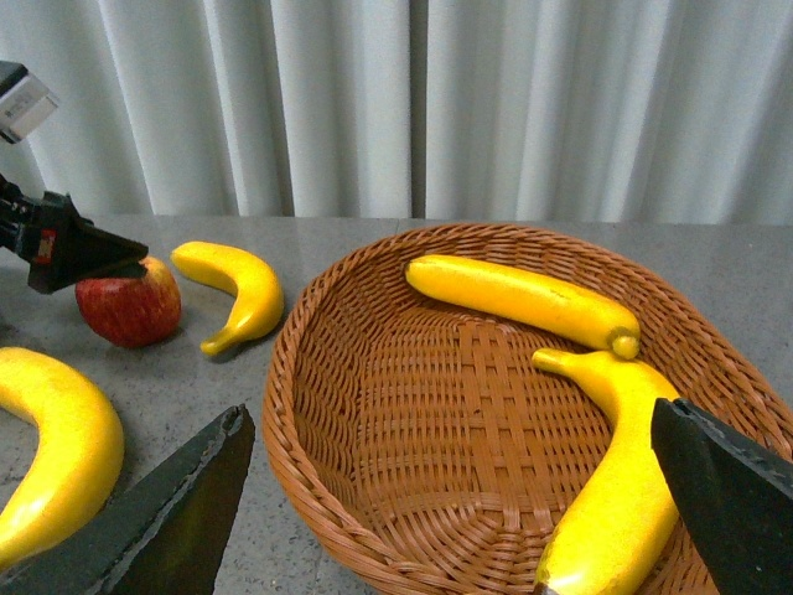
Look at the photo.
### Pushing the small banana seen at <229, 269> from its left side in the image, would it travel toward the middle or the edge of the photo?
the middle

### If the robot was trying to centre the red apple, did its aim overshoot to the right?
yes

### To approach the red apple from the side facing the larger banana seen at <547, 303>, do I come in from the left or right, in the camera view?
right

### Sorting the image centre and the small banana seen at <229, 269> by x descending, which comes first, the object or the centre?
the centre

